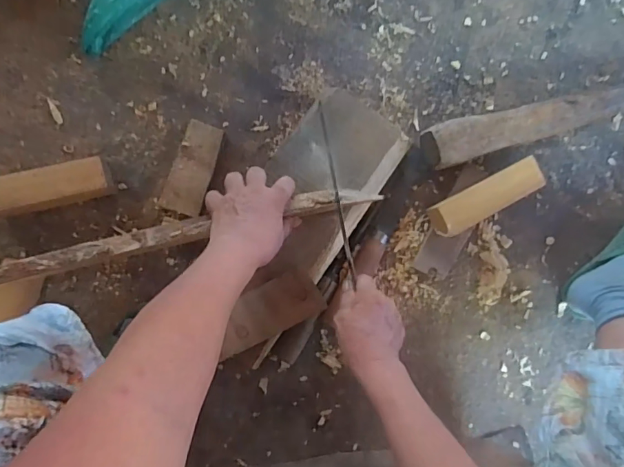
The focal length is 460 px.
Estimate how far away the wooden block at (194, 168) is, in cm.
56.2
